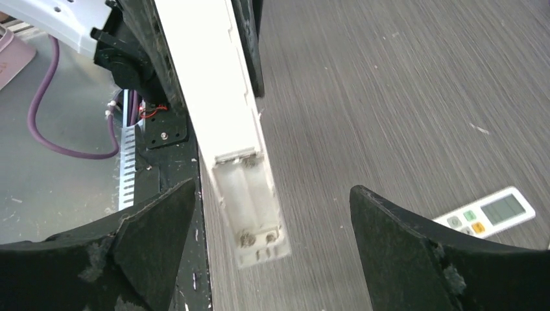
What's the length of the vector from pixel (177, 175) to pixel (100, 190)?
A: 20 inches
B: 10 inches
C: 5 inches
C
What's the length of the vector from pixel (171, 98) to pixel (409, 206)?
A: 6 inches
B: 12 inches
B
What's the length of the vector from pixel (516, 186) to pixel (222, 48)?
A: 30 inches
B: 15 inches
B
Depth to pixel (177, 175), please.
A: 16 inches
B: 35 inches
C: 24 inches
D: 11 inches
A
Is the distance from the camera to pixel (222, 48) greater than the distance to pixel (409, 206)?
A: Yes
B: No
B
Let me know the depth of pixel (171, 98).
A: 11 inches
B: 5 inches
C: 24 inches
B
